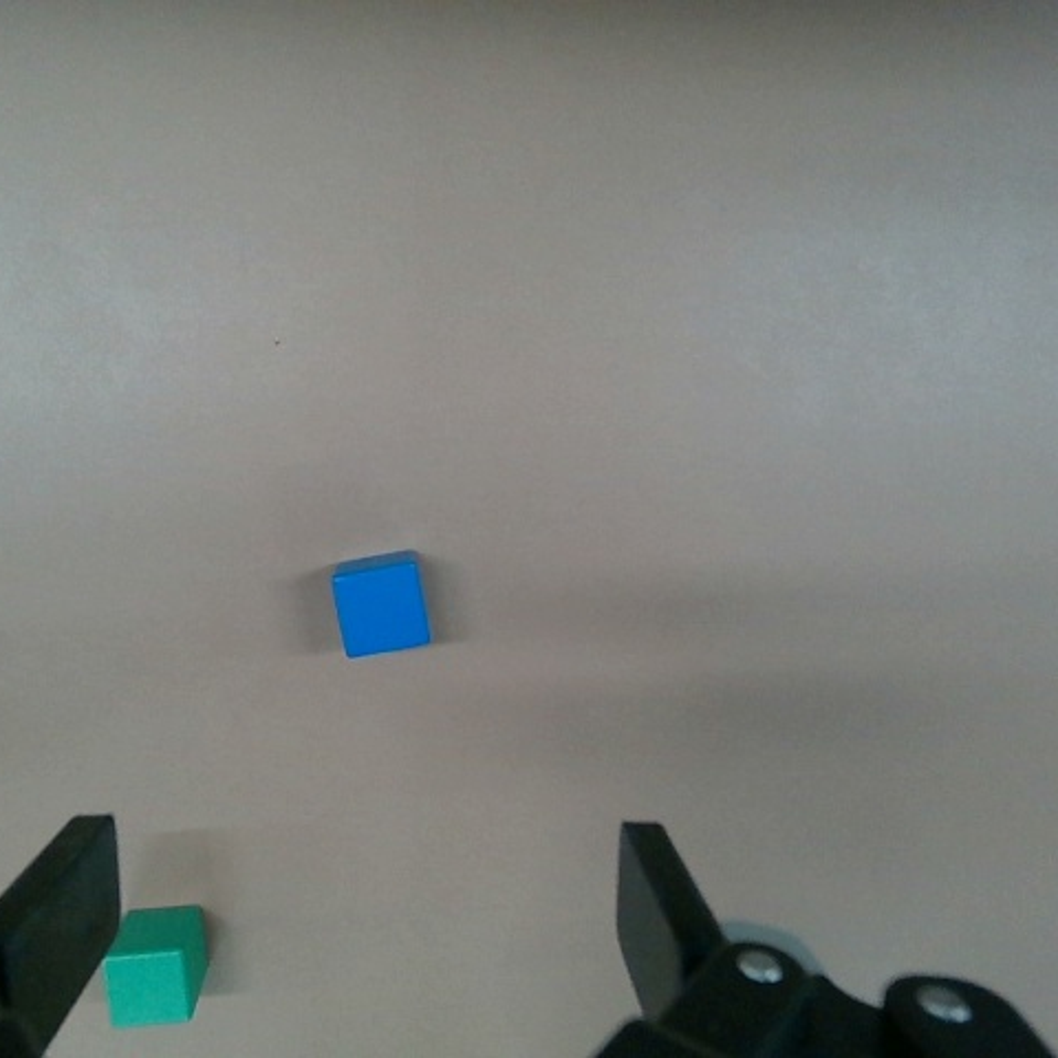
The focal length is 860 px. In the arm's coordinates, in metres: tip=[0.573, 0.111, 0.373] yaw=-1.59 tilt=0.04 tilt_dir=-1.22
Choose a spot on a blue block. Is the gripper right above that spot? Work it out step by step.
Blue block: pixel (380, 605)
Going straight down, the gripper lands at: (386, 578)
Gap right in the picture ~ -0.005 m
Gap up in the picture ~ -0.015 m
Picture right, in the arm's axes = (cos(yaw), sin(yaw)) = (cos(-1.59), sin(-1.59)) = (-0.019, -1.000)
Picture up, in the arm's axes = (-sin(yaw), cos(yaw)) = (1.000, -0.019)
Move = gap right * picture right + gap up * picture up = -0.005 * (-0.019, -1.000) + (-0.015) * (1.000, -0.019) = (-0.015, 0.005) m
Goal = tip + move = (0.573, 0.111) + (-0.015, 0.005) = (0.558, 0.116) m
Distance to move = sqrt((-0.015)**2 + 0.005**2) = 0.016 m
Lined up (within 0.02 m)? 0.016 < 0.02, so yes
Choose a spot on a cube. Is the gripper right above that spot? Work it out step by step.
Cube: pixel (155, 964)
Going straight down, the gripper lands at: (386, 578)
Gap right in the picture ~ -0.146 m
Gap up in the picture ~ -0.238 m
Picture right, in the arm's axes = (cos(yaw), sin(yaw)) = (cos(-1.59), sin(-1.59)) = (-0.019, -1.000)
Picture up, in the arm's axes = (-sin(yaw), cos(yaw)) = (1.000, -0.019)
Move = gap right * picture right + gap up * picture up = -0.146 * (-0.019, -1.000) + (-0.238) * (1.000, -0.019) = (-0.235, 0.151) m
Goal = tip + move = (0.573, 0.111) + (-0.235, 0.151) = (0.338, 0.262) m
Distance to move = sqrt((-0.235)**2 + 0.151**2) = 0.279 m
Lined up (within 0.02 m)? 0.279 >= 0.02, so no
